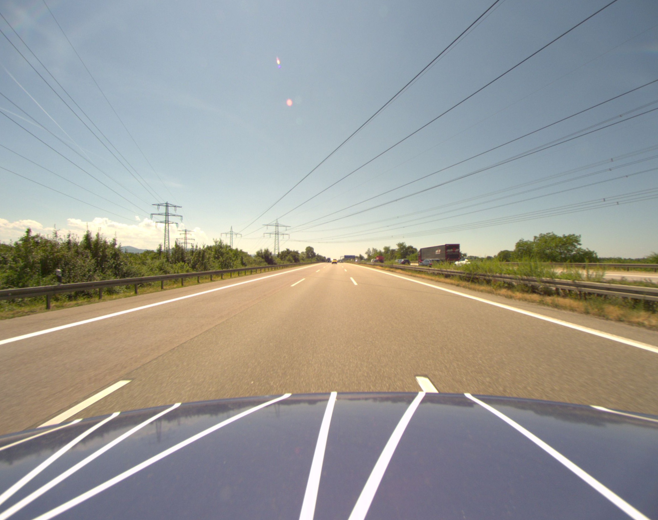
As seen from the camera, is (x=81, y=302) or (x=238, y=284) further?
(x=238, y=284)

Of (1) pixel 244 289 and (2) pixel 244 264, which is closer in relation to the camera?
(1) pixel 244 289

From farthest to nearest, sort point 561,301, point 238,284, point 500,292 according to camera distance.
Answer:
point 238,284, point 500,292, point 561,301

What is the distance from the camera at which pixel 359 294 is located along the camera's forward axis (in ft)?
38.6

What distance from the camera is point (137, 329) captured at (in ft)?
21.8

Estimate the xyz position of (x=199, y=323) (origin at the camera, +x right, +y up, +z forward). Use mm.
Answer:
(-3464, -1720, 7080)

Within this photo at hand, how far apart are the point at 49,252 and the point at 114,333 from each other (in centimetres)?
1079

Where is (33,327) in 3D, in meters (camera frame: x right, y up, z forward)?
(-7.90, -1.81, 7.14)

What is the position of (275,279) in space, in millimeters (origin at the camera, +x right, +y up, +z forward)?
(-4412, -1653, 21878)

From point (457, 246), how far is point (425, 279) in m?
28.8

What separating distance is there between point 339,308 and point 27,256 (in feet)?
48.6

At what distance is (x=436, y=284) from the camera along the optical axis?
1529 centimetres

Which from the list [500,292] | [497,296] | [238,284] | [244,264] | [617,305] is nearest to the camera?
[617,305]

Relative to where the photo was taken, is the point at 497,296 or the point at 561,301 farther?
the point at 497,296

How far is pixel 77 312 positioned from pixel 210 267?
19.0 metres

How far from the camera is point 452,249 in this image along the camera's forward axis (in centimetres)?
4301

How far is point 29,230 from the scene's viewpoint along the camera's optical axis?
40.0ft

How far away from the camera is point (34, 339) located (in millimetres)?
5952

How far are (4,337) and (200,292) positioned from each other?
8.06 metres

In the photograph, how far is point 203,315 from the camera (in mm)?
8109

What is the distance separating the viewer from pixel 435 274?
65.7ft

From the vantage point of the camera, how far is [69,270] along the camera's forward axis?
537 inches

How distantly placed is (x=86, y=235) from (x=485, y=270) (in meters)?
23.3
